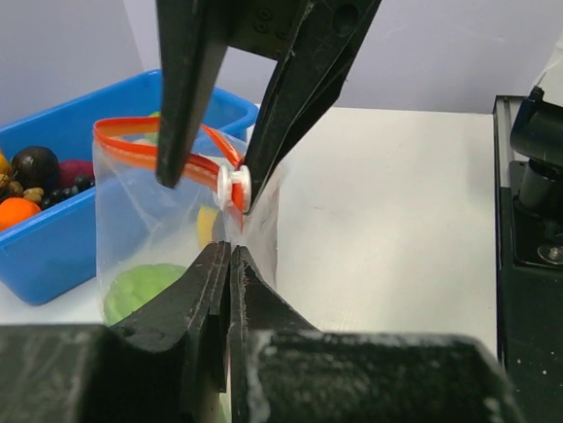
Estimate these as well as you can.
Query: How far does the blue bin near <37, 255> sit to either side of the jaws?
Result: 22.0 centimeters to the left, roughly.
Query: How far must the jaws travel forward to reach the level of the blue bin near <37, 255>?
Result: It's 15.9 centimeters.
